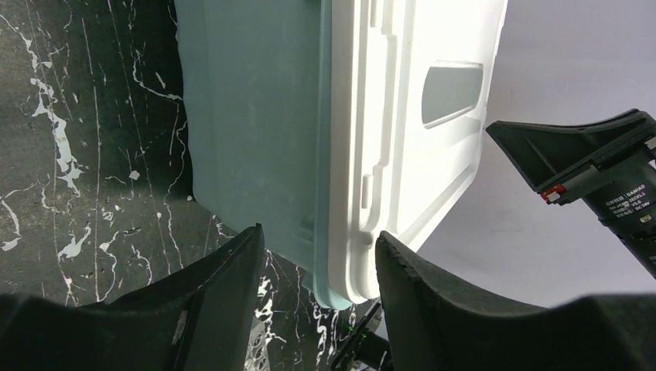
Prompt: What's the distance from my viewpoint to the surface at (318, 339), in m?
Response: Looks like 0.527 m.

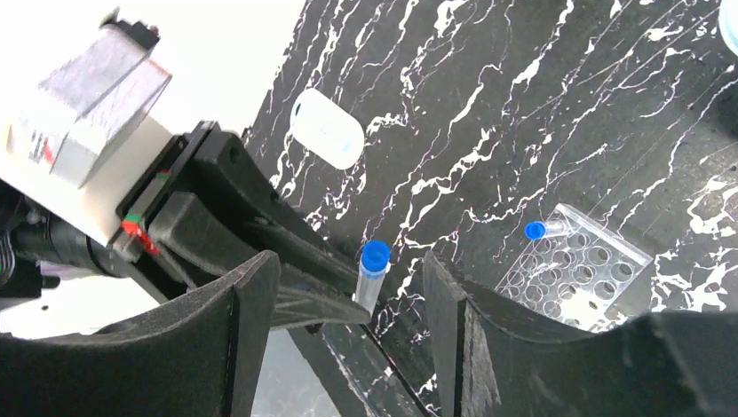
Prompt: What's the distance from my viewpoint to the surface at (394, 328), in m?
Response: Looks like 0.462 m.

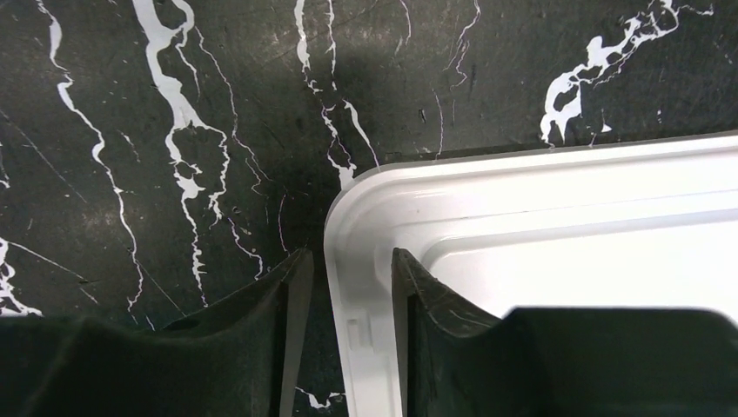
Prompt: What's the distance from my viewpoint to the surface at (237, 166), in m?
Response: Looks like 0.152 m.

